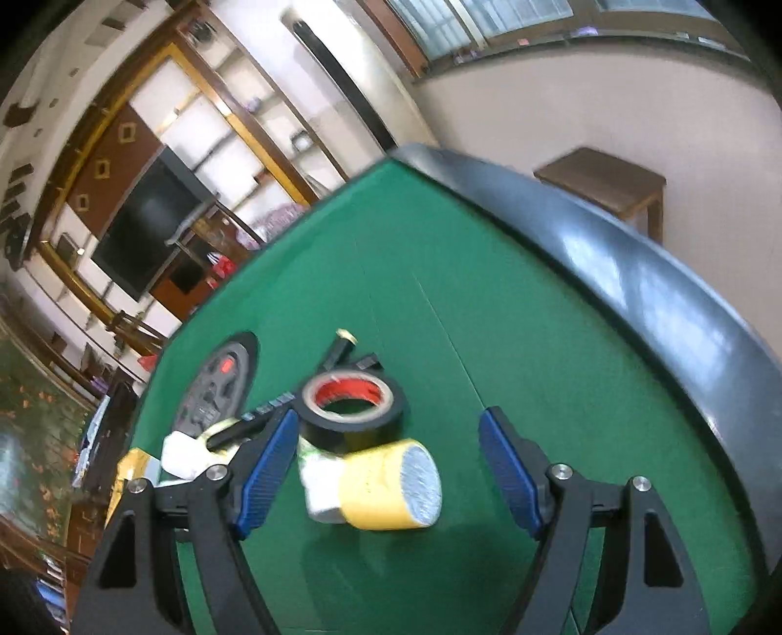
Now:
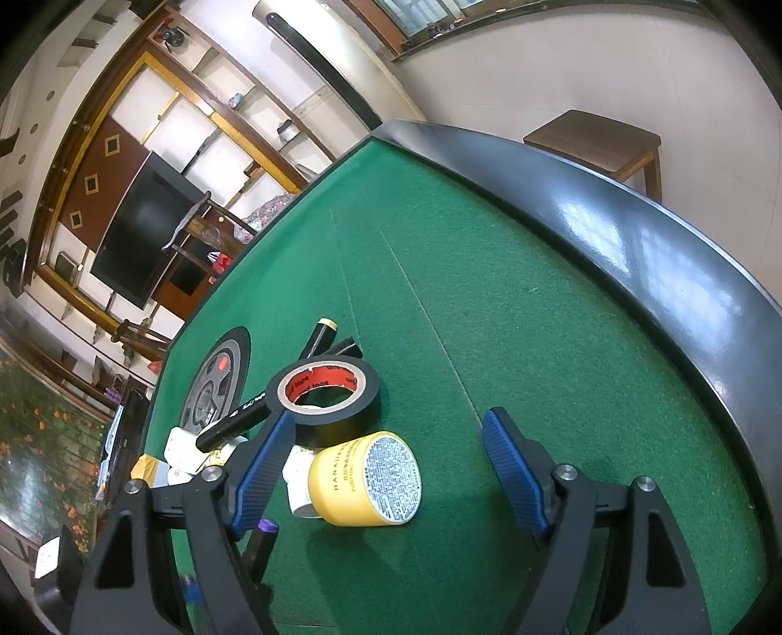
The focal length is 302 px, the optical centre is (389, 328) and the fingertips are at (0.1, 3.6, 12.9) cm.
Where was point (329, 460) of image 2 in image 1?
[361, 465]
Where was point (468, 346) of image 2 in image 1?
[489, 369]
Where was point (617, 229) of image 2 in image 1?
[617, 265]
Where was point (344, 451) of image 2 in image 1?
[377, 457]
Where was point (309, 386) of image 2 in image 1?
[332, 395]
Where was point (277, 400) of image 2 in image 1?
[305, 406]
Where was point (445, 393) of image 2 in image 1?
[468, 411]
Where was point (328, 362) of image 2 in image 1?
[352, 374]
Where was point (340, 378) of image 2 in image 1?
[363, 390]
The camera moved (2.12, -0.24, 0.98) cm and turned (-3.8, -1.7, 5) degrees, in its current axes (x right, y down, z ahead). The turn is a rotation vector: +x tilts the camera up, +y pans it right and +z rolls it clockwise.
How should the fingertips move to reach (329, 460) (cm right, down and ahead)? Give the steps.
Match in image 1: (361, 465)
Lens distortion: too large to triangulate
Depth ≈ 11.0 cm
Right of the camera ≈ -2.4 cm
Down from the camera ≈ 5.2 cm
Offset = (right, down, depth) - fingertips = (-2.4, 5.2, 11.0) - (0.1, 3.6, 12.9) = (-2.5, 1.6, -1.9) cm
Between the fingers? maybe
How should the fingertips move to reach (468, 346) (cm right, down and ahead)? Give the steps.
Match in image 1: (489, 369)
Lens distortion: too large to triangulate
Depth ≈ 14.7 cm
Right of the camera ≈ 4.0 cm
Down from the camera ≈ 0.9 cm
Offset = (right, down, depth) - fingertips = (4.0, 0.9, 14.7) - (0.1, 3.6, 12.9) = (3.9, -2.7, 1.8) cm
Between the fingers? no
